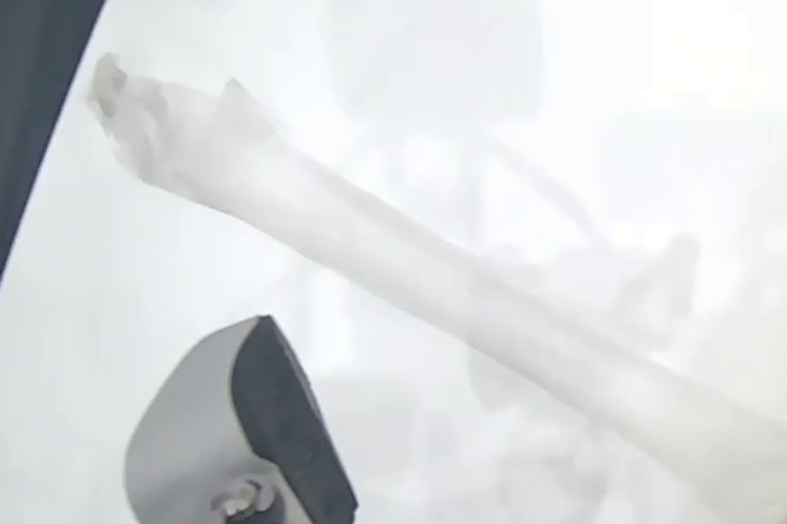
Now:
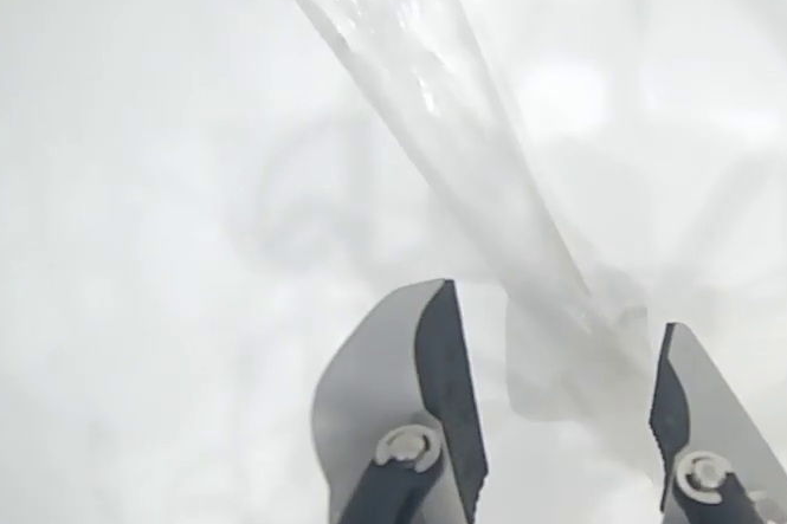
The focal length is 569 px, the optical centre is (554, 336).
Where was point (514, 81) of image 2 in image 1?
[472, 129]
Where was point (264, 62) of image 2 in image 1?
[303, 149]
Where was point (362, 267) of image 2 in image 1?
[382, 282]
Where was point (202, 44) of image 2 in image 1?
[259, 145]
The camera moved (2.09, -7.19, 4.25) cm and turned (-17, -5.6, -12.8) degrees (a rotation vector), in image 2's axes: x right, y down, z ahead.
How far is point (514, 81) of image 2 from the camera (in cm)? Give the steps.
Match in image 1: (472, 129)
Lens distortion: small
Corrected for the turn = (472, 129) rotated by (17, 5.6, 12.8) degrees = (596, -99)
Shift in y = -99 - 81 = -180 px
Pixels from centre = -99 - 336 = -435 px
Depth = (focal length * move down - pixels from centre * move ahead) / shift = (569 * (-7.19) - (-435) * 4.25) / (-180) = (-4091.11 - (-1848.75)) / (-180) = -2242.36 / (-180) = 12.5 cm
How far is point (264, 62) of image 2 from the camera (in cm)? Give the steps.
Match in image 1: (303, 149)
Lens distortion: too large to triangulate
Estimated depth: about 12.9 cm
